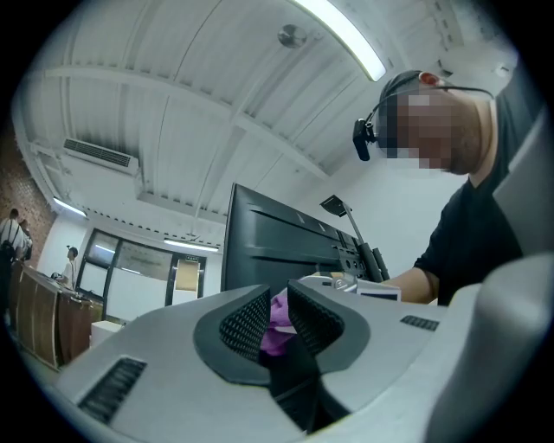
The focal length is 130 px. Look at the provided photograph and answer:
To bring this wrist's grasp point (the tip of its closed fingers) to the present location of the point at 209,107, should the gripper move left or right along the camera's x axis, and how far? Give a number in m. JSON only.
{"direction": "left", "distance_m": 0.635}

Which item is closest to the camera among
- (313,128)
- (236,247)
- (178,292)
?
(236,247)

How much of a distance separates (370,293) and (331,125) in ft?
5.873

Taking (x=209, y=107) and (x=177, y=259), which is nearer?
(x=209, y=107)

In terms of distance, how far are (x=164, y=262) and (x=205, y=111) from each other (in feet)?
11.758

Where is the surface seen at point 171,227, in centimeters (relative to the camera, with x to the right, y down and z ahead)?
(-242.9, 16.9, 251.6)

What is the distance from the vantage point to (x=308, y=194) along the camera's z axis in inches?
81.49

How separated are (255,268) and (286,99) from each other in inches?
61.41

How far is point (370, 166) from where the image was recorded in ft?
4.298

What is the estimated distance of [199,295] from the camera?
9.367 feet

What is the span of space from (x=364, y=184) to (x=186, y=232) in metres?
3.554

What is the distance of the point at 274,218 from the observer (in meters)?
0.418

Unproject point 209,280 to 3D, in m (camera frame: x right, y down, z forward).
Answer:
(-1.848, 1.622, 3.099)

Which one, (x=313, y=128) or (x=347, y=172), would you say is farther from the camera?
(x=347, y=172)

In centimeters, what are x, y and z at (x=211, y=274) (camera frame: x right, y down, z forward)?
(-182.1, 149.3, 322.5)

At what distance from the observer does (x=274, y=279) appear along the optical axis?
29.6cm

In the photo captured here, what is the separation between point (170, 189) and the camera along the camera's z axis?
66.81 inches

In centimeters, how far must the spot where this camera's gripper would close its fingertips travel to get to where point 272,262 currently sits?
21.7

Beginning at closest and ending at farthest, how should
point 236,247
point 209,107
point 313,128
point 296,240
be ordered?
point 236,247, point 296,240, point 209,107, point 313,128

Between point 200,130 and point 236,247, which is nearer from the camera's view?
point 236,247

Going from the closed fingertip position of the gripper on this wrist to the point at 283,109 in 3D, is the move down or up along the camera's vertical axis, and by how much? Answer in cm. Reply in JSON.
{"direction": "up", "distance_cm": 123.6}

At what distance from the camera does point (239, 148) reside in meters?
1.432

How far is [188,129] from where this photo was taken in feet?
3.627

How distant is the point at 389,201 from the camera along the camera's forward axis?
1.083m

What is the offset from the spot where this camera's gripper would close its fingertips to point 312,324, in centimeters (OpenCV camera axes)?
(1.6, 1.8, -3.6)

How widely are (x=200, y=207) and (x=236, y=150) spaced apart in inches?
50.43

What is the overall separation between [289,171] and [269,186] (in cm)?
39.0
